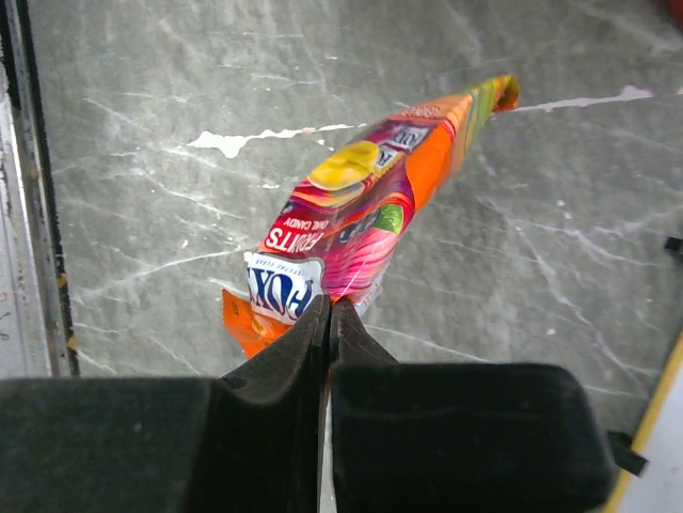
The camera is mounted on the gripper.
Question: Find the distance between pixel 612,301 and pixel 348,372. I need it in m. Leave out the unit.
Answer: 0.327

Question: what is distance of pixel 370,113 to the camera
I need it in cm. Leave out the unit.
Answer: 29.5

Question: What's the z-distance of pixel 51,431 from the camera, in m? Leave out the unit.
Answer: 0.031

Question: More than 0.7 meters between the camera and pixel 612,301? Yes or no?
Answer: no

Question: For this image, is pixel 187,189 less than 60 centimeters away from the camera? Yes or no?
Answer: yes

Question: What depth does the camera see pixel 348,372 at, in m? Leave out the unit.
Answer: 0.040

